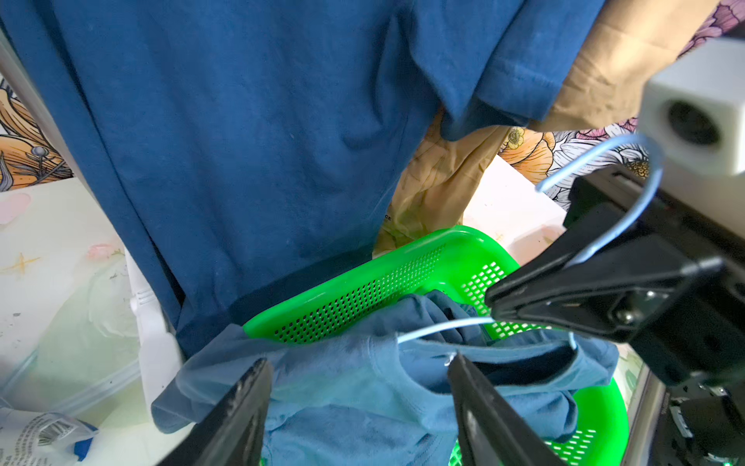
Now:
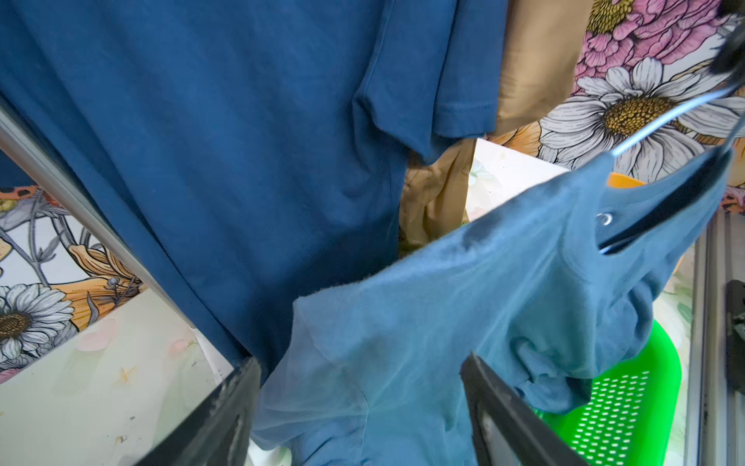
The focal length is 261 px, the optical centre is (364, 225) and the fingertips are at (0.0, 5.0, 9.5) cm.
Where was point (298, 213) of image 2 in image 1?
[282, 142]
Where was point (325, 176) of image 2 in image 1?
[327, 107]
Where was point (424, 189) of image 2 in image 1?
[432, 169]
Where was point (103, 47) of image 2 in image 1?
out of view
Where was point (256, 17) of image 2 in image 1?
out of view
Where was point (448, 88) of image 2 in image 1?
[516, 39]
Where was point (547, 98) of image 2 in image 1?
[614, 105]
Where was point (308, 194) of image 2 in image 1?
[300, 122]
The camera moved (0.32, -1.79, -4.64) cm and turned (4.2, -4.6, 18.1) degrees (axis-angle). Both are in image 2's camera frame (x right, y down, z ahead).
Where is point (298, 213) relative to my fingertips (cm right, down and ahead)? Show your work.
Match in image 1: (282, 142)
Lens distortion: small, but non-square pixels can throw off triangulation
Estimated depth ≈ 30.6 cm
Right of the camera = (x - centre x) * depth / focal length = (298 - 364) * 30.6 / 261 = -7.7 cm
Down from the camera = (y - centre y) * depth / focal length = (213 - 225) * 30.6 / 261 = -1.4 cm
From the fingertips = (right, down, depth) - fingertips = (-7.7, -1.4, 30.6) - (0.0, 5.0, 9.5) = (-7.7, -6.4, 21.1) cm
Between the fingers? no
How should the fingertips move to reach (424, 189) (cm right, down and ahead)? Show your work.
Match in image 1: (432, 169)
Lens distortion: small
Corrected for the turn = (432, 169) rotated by (-4.2, 4.6, -18.1) degrees = (435, 166)
Disparity in y = 166 - 189 = -23 px
Pixels from centre = 166 - 225 = -59 px
Depth = (focal length * move down - pixels from centre * move ahead) / disparity = (261 * (-1.79) - (-59) * (-4.64)) / (-23) = (-467.19 - 273.76) / (-23) = -740.95 / (-23) = 32.2 cm
Right of the camera ≈ 7.4 cm
Down from the camera ≈ -4.2 cm
From the fingertips = (right, down, depth) - fingertips = (7.4, -4.2, 32.2) - (0.0, 5.0, 9.5) = (7.4, -9.2, 22.7) cm
Between the fingers? no
